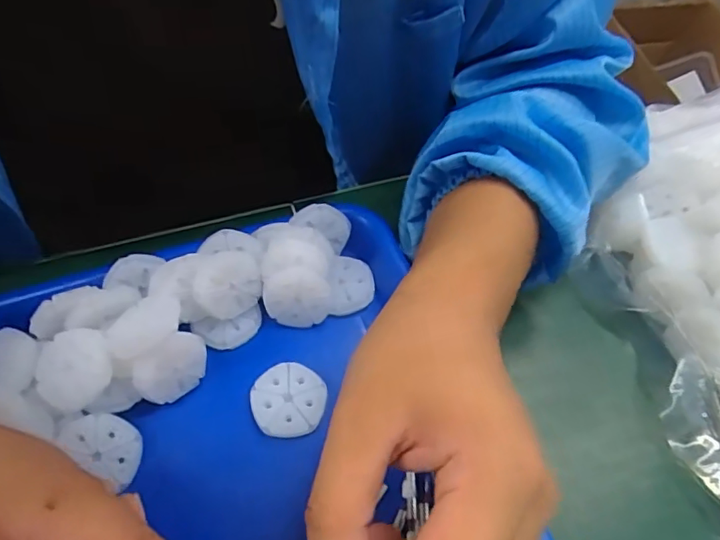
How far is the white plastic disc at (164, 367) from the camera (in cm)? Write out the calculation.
Edges: (137, 392), (205, 345)
True size ≈ 4.2 cm
Apparent size = √((205 − 137)² + (392 − 345)²) = 83 px
Focal length ≈ 530 px
Distance from the camera = focal length × true size / apparent size = 530 × 4.2 / 83 = 26.8 cm
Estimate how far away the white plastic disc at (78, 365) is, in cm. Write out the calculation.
Edges: (74, 328), (74, 411)
True size ≈ 4.0 cm
Apparent size = 411 − 328 = 83 px
Distance from the camera = focal length × true size / apparent size = 530 × 4.0 / 83 = 25.5 cm
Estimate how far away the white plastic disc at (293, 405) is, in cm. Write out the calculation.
Edges: (249, 400), (327, 400)
True size ≈ 4.1 cm
Apparent size = 327 − 249 = 78 px
Distance from the camera = focal length × true size / apparent size = 530 × 4.1 / 78 = 27.9 cm
